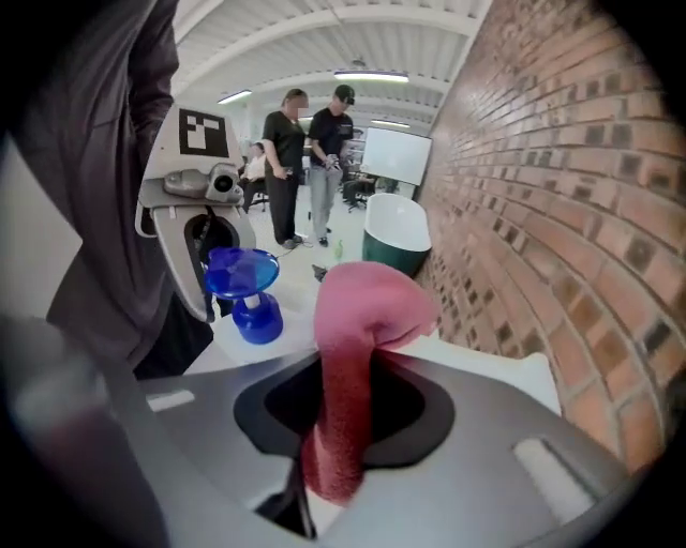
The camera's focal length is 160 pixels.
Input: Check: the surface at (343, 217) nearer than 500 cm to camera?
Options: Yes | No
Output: Yes
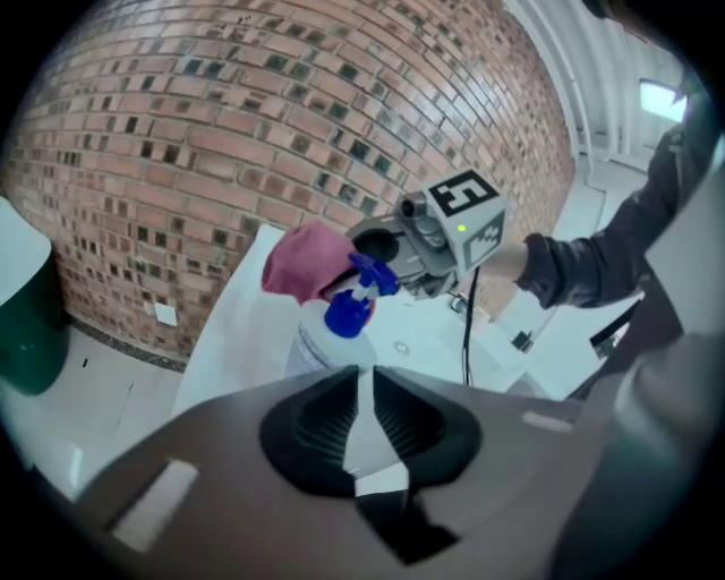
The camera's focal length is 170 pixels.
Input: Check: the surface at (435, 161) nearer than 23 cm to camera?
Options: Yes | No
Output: No
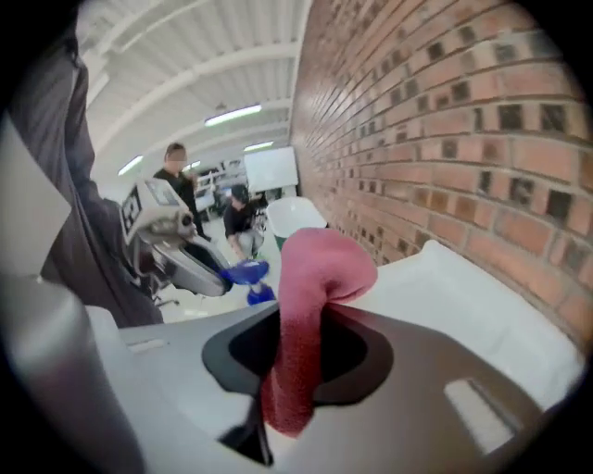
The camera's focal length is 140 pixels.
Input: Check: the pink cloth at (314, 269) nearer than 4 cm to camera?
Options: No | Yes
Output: No
